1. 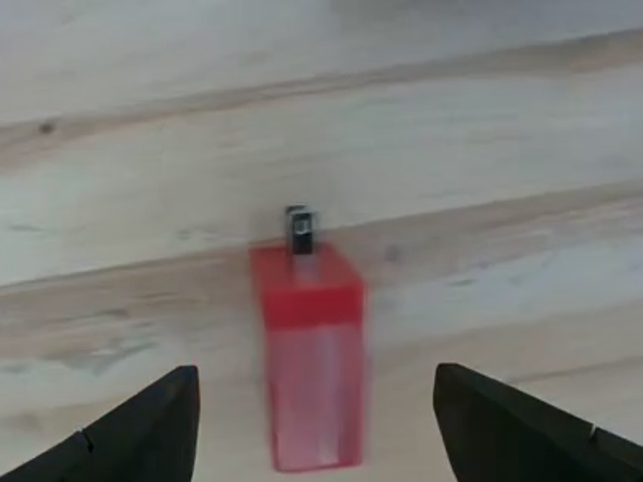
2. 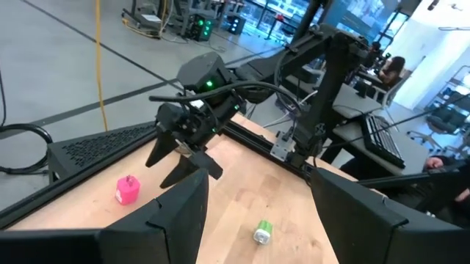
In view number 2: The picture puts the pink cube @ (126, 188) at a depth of 42.4cm.
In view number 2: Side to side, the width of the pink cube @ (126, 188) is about 4.0cm.
